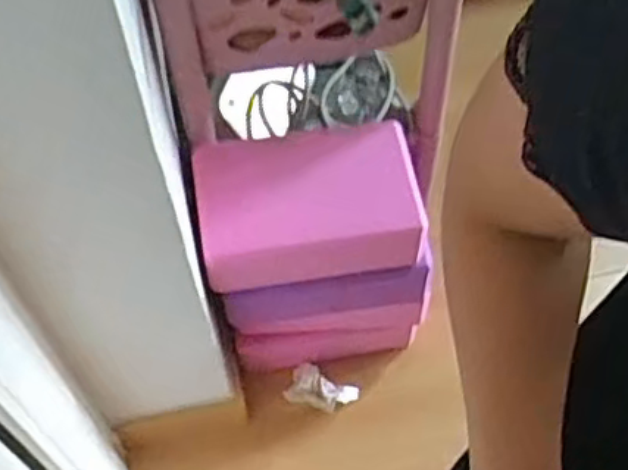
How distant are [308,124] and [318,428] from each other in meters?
0.378

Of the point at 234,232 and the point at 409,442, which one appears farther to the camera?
the point at 409,442

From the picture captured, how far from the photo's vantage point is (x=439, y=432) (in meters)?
1.063

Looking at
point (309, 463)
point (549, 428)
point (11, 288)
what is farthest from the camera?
point (309, 463)

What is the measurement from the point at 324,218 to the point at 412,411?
0.319m

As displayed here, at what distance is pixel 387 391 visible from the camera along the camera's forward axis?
108.7cm

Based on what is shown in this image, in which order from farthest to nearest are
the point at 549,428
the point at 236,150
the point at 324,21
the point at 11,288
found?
the point at 236,150 > the point at 324,21 > the point at 11,288 > the point at 549,428

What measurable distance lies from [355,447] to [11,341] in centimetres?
52.3

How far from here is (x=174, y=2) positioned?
77.1 cm

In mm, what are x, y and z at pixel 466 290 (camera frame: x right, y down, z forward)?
(83, 30, 469)

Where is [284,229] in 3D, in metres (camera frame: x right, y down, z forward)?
(-0.030, -0.005, 0.888)

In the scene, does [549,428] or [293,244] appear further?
[293,244]

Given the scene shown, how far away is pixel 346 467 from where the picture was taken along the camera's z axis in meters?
1.047

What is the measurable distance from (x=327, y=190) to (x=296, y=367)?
0.891ft

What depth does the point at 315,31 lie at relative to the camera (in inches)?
33.19

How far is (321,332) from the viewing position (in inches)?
40.74

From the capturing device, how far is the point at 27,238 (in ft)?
2.441

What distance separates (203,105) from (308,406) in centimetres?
40.3

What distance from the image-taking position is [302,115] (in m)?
1.089

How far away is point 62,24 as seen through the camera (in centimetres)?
62.3

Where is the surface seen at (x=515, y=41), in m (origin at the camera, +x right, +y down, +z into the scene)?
(0.066, -0.064, 0.286)

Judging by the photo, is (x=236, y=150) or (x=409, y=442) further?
(x=409, y=442)

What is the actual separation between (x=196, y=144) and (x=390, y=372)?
388 mm
